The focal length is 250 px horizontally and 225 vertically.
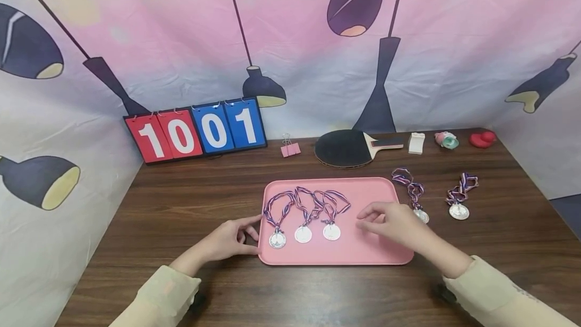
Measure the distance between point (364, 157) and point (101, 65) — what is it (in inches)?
25.38

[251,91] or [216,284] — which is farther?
[251,91]

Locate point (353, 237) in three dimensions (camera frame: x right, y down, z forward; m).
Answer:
(0.132, 0.171, 0.519)

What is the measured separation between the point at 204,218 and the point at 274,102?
0.37 m

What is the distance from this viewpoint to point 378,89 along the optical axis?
596 mm

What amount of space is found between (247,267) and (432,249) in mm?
337

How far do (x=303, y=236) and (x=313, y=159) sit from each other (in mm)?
233

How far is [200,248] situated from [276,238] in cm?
16.5

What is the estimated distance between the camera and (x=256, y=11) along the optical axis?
18.07 inches

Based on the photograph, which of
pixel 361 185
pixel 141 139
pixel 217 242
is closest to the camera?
pixel 217 242

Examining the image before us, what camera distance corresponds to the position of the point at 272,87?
631 millimetres

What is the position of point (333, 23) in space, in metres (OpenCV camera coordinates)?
(0.082, -0.298, 0.476)

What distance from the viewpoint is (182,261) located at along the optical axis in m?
0.41

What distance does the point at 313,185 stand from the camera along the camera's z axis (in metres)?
0.61

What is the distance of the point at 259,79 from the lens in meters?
0.61

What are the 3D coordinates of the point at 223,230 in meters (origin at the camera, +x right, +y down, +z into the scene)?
(-0.124, 0.139, 0.466)

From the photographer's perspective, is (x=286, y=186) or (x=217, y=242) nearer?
(x=217, y=242)

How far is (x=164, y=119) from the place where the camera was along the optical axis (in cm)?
66.1

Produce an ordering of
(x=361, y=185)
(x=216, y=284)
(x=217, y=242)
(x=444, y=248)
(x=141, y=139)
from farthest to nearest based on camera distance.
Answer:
1. (x=141, y=139)
2. (x=361, y=185)
3. (x=216, y=284)
4. (x=217, y=242)
5. (x=444, y=248)

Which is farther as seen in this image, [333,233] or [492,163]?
[492,163]

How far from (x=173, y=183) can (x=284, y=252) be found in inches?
14.49

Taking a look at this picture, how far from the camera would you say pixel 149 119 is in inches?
25.88

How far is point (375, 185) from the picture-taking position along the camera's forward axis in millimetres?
594
